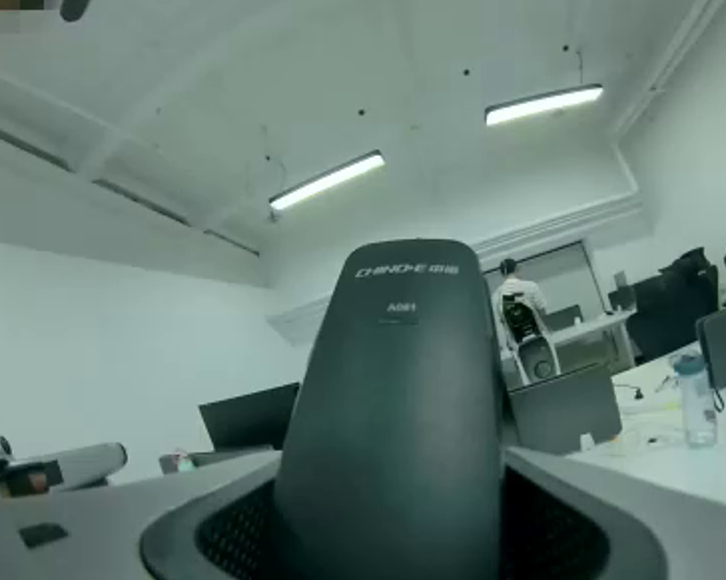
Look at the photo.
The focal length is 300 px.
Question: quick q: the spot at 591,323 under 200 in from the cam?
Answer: Yes.

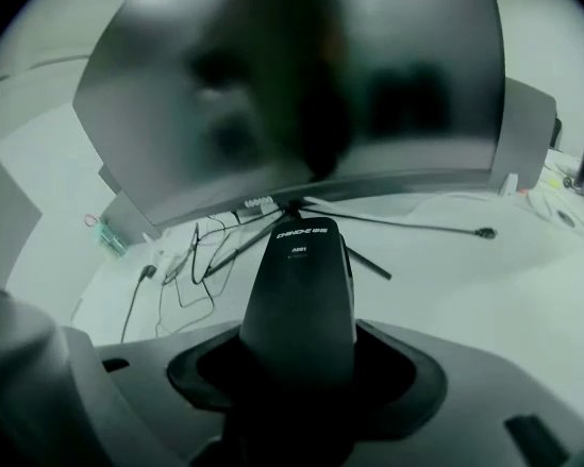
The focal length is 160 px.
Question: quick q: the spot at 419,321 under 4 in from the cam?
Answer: No.

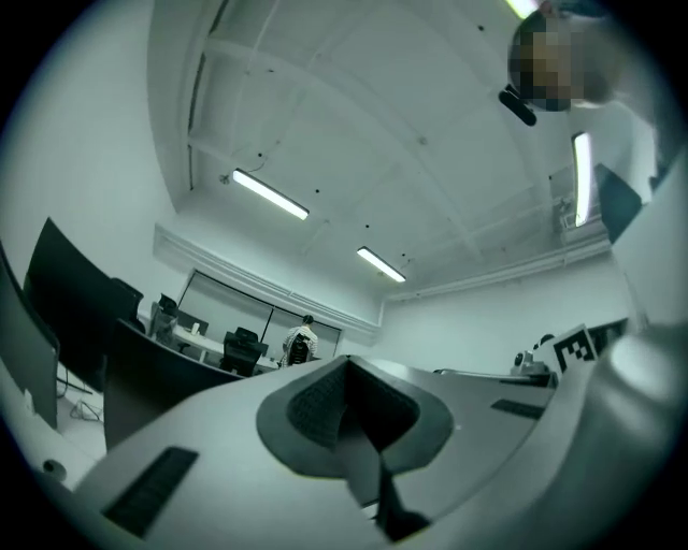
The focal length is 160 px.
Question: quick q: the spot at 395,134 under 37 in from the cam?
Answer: No.

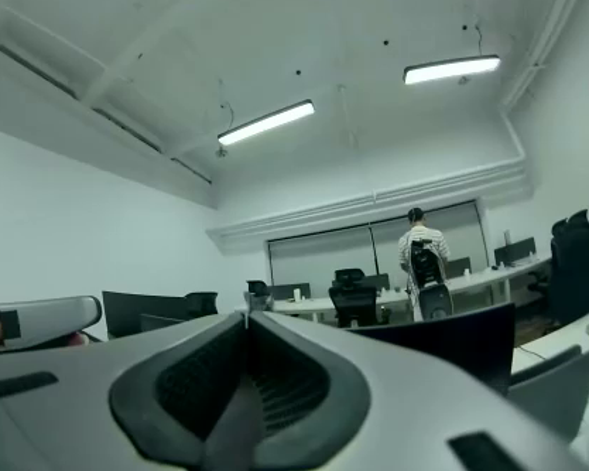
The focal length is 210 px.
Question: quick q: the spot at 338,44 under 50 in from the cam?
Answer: No.

